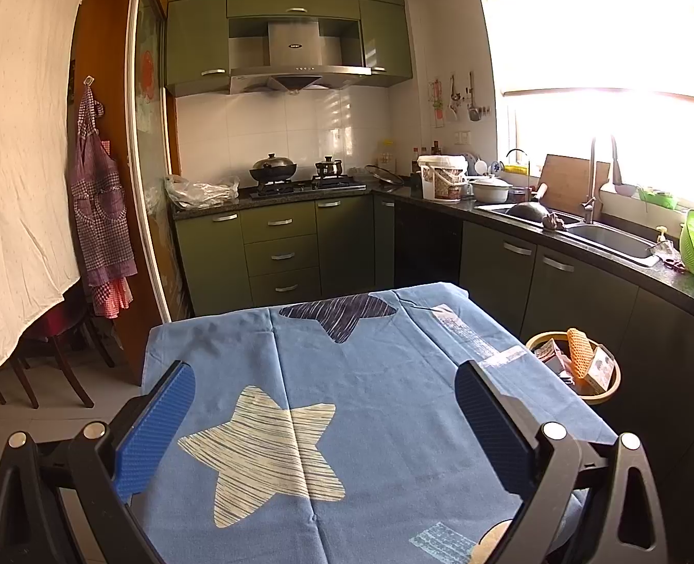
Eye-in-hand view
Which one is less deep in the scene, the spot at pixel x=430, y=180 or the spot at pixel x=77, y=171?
the spot at pixel x=77, y=171
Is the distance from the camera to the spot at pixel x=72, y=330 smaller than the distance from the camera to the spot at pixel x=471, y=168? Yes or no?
yes
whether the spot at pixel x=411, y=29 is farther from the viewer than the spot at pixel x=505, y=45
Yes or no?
yes
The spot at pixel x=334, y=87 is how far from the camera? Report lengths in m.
2.16 meters
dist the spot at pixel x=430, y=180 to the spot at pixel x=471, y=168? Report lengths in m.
0.44 meters
